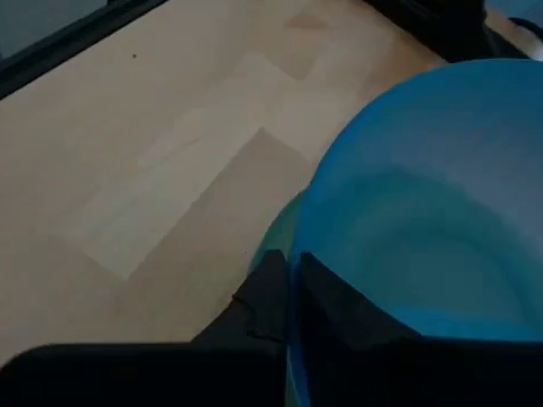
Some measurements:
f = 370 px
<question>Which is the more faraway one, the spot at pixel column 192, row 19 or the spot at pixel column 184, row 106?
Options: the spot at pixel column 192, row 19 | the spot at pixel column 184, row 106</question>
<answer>the spot at pixel column 192, row 19</answer>
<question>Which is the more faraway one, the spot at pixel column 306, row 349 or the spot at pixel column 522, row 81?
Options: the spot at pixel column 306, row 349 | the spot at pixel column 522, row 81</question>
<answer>the spot at pixel column 522, row 81</answer>
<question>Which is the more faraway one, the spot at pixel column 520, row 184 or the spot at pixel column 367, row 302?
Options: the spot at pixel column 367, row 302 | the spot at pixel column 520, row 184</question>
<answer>the spot at pixel column 520, row 184</answer>
